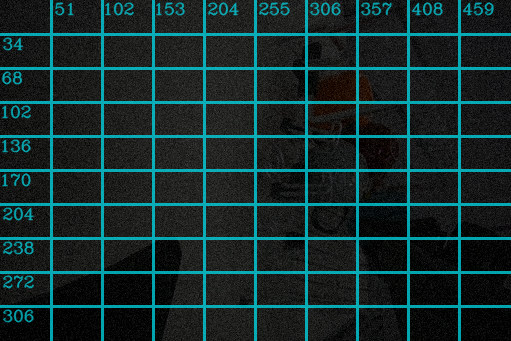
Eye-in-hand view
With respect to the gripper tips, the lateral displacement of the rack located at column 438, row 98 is 19.4 cm right.
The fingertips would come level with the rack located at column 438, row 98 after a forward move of 29.6 cm.
